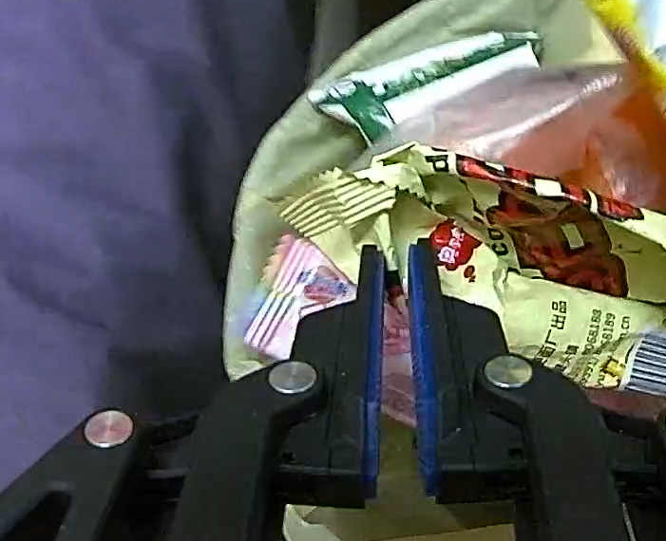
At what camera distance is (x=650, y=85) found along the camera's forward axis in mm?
116

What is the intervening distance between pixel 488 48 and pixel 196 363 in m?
0.15

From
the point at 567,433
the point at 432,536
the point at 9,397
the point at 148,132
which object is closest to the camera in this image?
the point at 567,433

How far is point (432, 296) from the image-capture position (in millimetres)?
100

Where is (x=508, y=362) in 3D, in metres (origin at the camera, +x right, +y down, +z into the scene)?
(0.026, 0.014, 0.084)

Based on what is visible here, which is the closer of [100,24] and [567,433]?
[567,433]

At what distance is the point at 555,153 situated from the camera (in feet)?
0.47

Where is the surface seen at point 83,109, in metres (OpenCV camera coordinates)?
(-0.107, -0.062, 0.224)

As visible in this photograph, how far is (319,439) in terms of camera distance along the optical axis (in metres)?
0.08

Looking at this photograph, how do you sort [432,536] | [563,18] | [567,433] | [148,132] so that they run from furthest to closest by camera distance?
[148,132] → [563,18] → [432,536] → [567,433]

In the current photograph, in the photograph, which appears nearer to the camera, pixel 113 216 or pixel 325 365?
pixel 325 365

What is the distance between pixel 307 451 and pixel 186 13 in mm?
236

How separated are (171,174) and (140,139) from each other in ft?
0.07

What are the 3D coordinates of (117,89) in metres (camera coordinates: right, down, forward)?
(-0.094, -0.072, 0.228)

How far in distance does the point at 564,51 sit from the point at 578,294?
4.76 inches

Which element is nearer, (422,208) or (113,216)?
(422,208)

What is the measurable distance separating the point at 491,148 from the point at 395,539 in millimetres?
100

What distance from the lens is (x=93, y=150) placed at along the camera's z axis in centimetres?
21.5

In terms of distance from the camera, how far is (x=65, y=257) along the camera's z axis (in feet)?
0.63

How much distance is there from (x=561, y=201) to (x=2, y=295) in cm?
18.1

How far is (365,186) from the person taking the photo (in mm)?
122

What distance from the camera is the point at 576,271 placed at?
0.12 meters

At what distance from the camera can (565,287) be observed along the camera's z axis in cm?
11.7
